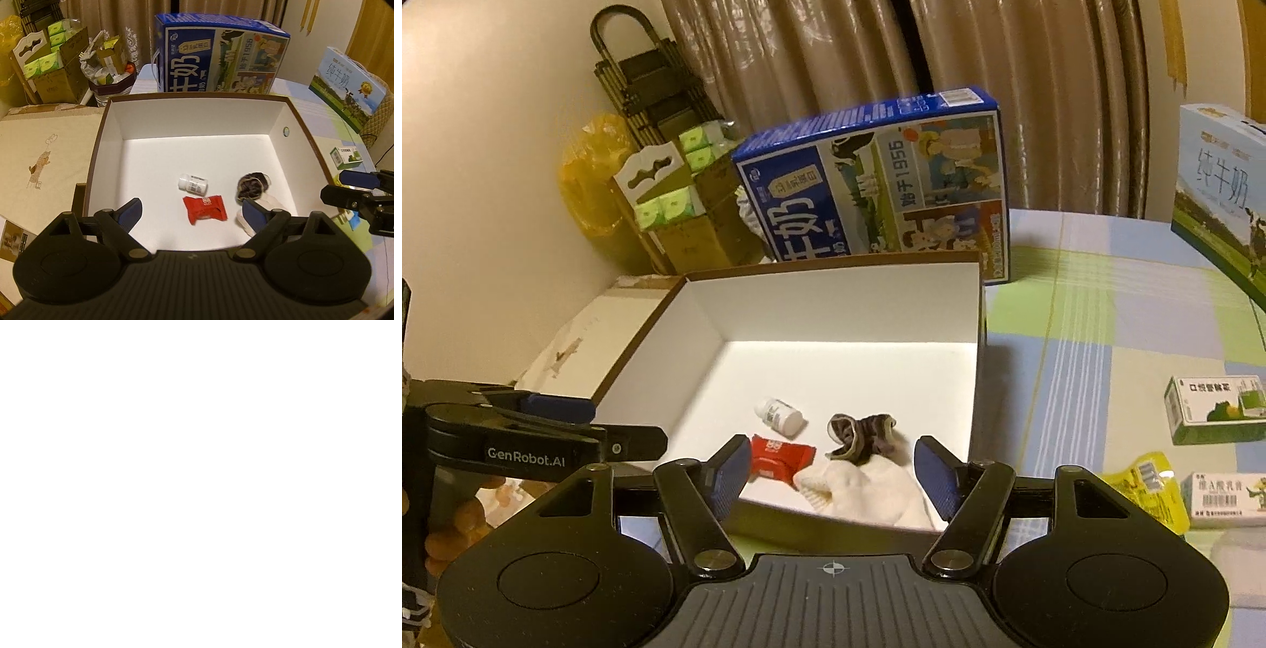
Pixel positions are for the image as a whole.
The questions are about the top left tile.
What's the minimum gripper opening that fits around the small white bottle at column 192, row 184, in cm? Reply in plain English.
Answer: I'd put it at 3.1 cm.
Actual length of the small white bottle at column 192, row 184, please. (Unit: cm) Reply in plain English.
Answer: 5.1 cm or so.
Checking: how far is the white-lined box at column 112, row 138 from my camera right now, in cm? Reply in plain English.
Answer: Maybe 30.1 cm.
